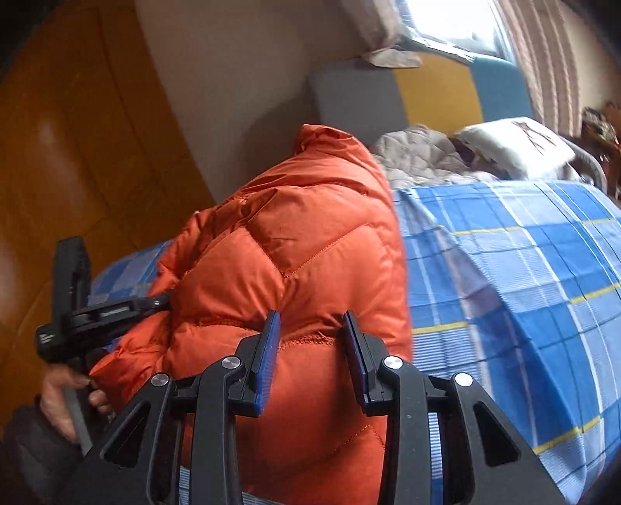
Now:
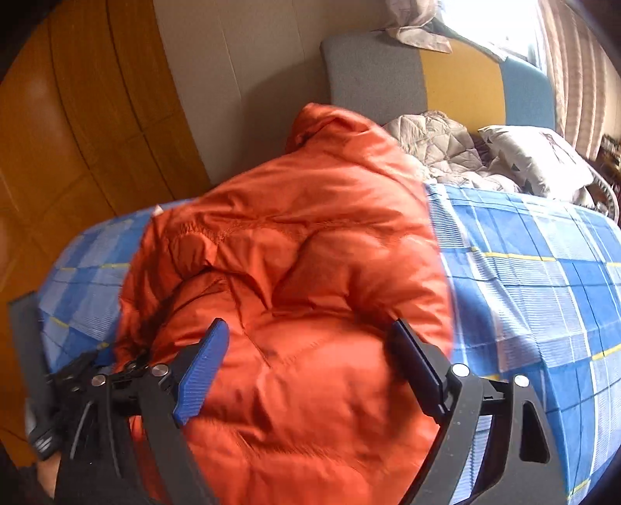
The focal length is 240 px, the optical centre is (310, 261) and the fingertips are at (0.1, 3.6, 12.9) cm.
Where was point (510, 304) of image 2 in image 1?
[473, 268]
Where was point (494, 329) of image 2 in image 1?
[458, 288]
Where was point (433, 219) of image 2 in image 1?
[402, 216]
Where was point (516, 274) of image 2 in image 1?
[479, 245]
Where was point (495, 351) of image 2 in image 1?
[460, 305]
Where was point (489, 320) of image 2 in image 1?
[453, 282]
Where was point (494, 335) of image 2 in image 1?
[458, 292]
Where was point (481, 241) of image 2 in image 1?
[445, 225]
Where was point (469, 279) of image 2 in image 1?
[433, 256]
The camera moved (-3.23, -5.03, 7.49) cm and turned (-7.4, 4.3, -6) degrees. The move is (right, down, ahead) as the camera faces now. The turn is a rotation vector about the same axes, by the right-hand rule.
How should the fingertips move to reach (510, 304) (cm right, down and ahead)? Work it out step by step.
In image 1: (473, 268)
Lens distortion: too large to triangulate
Depth by eye ≈ 18.5 cm
Right of the camera ≈ 21.1 cm
Down from the camera ≈ 4.6 cm
From the fingertips = (right, down, depth) − fingertips = (21.1, 4.6, 18.5) − (0.1, 3.6, 12.9) = (21.0, 1.0, 5.6) cm
Between the fingers? no
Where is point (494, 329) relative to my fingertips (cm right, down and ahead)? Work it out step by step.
In image 1: (458, 288)
Lens distortion: too large to triangulate
Depth by eye ≈ 17.6 cm
Right of the camera ≈ 18.0 cm
Down from the camera ≈ 6.6 cm
From the fingertips = (right, down, depth) − fingertips = (18.0, 6.6, 17.6) − (0.1, 3.6, 12.9) = (17.9, 3.0, 4.7) cm
Between the fingers? no
